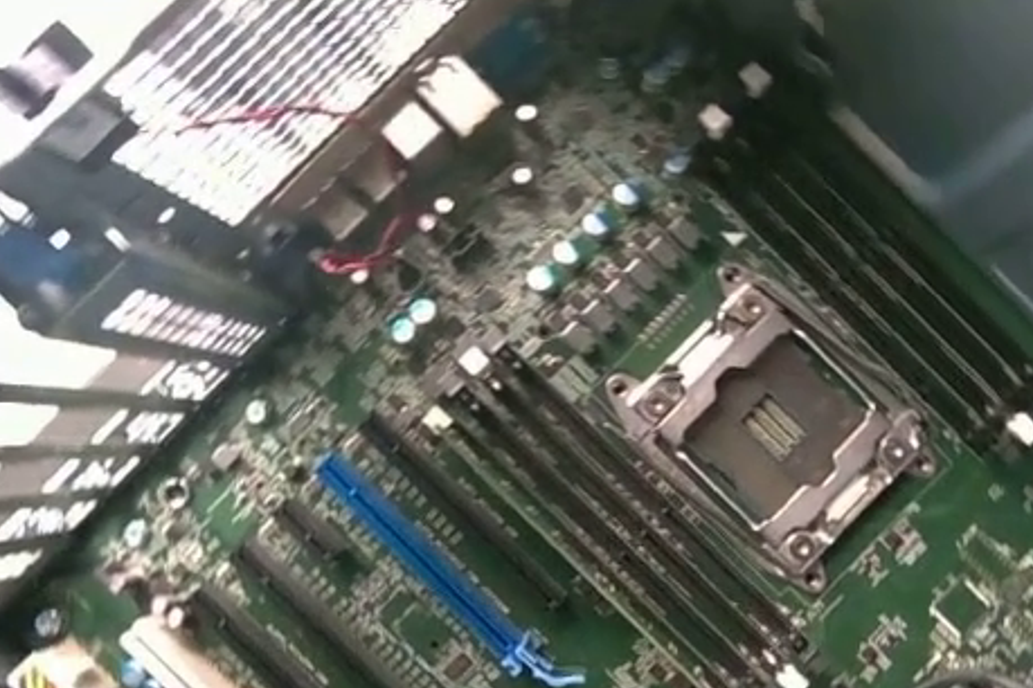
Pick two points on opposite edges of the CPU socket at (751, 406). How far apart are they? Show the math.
Physical span ≈ 8.5 cm
Opposite edges: (681, 346), (867, 506)
Span in pixels = sqrt((867 - 681)^2 + (506 - 346)^2) = 245 px
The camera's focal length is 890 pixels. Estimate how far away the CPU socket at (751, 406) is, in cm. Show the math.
Depth = focal length * physical span / span in pixels = 890 * 8.5 / 245 = 30.9 cm
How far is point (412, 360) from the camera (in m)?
0.310
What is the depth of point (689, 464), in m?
0.304
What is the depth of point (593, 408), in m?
0.307
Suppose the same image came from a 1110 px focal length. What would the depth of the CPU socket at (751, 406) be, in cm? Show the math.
Depth = focal length * physical span / span in pixels = 1110 * 8.5 / 245 = 38.5 cm
